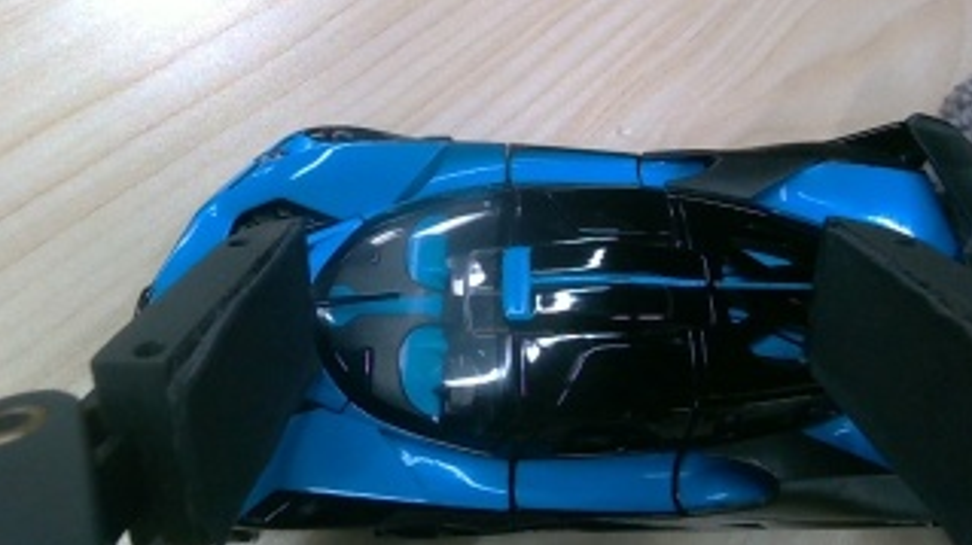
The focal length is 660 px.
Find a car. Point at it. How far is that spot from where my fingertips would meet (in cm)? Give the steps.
Where the fingertips would meet: pixel (553, 260), depth ≈ 11.4 cm
Car: pixel (565, 382), depth ≈ 9.4 cm
Ahead = object depth - fingertip depth = 9.4 - 11.4 = -2.0 cm
Right of the fingertips ≈ 0.0 cm
Down from the fingertips ≈ 1.6 cm
Total distance = √(ahead² + right² + down²) = √((-2.0)² + 0.0² + 1.6²) = 2.6 cm
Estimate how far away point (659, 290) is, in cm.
9.7
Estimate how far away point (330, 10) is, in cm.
16.5
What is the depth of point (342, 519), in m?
0.093
